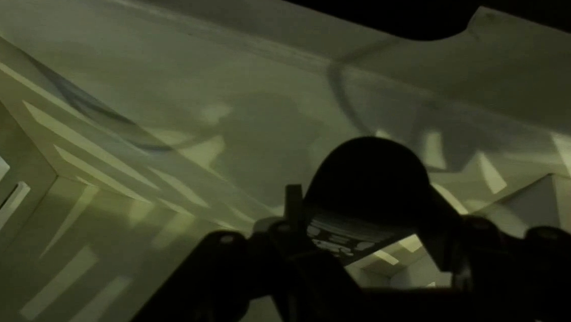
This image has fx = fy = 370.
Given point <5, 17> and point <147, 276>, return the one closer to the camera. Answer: point <5, 17>
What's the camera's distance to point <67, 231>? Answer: approx. 374 mm
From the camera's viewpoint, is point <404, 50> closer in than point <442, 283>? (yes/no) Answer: yes
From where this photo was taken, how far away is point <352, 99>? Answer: approx. 195 mm
